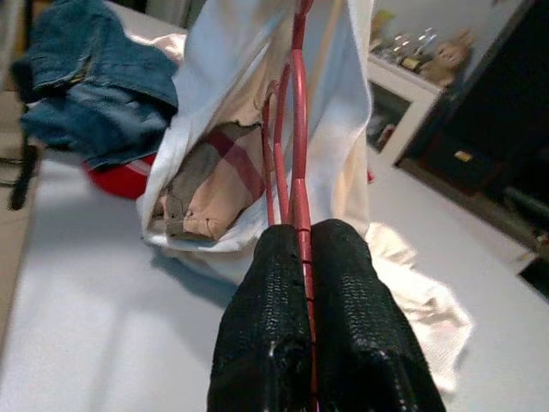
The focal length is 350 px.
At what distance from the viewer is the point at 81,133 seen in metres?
0.315

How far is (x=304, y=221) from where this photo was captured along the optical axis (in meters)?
0.095

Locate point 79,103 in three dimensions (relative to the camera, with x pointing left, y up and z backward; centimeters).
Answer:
(18.1, 9.1, -32.0)

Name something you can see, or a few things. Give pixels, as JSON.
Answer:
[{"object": "thin red hanger", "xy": [296, 129]}]

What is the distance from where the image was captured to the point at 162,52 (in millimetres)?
424

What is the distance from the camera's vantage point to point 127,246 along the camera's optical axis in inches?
12.03

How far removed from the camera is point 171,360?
0.233 meters

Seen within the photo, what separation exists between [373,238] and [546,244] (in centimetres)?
112.6

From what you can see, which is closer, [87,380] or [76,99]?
[87,380]

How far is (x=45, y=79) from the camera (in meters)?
0.345

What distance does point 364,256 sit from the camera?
0.251ft

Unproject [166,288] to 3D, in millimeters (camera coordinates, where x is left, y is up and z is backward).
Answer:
(88, -71, -282)

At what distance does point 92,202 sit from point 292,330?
1.083 ft

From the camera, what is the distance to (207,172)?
10.67 inches

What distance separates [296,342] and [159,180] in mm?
228

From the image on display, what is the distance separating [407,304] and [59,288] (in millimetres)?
319

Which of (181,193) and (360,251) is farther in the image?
(181,193)
